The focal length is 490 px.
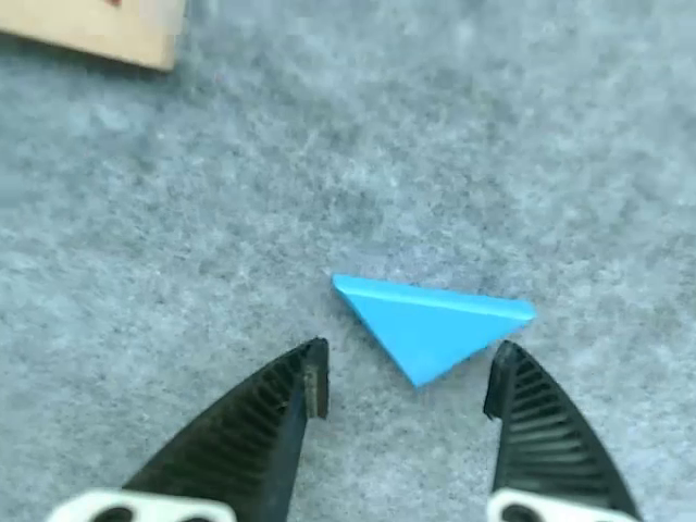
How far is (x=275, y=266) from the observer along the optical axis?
0.117 m

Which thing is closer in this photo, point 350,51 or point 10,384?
point 350,51

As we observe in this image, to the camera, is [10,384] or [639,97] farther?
[10,384]

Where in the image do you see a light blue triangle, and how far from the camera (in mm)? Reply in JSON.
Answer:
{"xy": [431, 323], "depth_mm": 113}

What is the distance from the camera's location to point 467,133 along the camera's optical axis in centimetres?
10.7

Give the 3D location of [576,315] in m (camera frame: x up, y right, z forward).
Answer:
(-0.013, 0.053, 0.121)

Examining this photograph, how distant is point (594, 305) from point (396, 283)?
4.9cm

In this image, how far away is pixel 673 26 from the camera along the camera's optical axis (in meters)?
0.101

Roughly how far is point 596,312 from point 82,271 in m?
0.125

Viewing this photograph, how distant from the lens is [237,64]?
103 mm

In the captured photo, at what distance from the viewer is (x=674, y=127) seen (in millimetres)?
107

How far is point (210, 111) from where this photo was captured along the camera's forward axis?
0.347 ft

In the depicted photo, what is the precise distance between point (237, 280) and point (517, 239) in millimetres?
67

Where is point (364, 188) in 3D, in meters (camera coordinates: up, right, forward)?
(0.017, 0.001, 0.111)

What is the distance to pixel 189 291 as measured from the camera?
11.9 centimetres

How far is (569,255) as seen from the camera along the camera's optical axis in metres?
0.116

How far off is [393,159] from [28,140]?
0.080 m
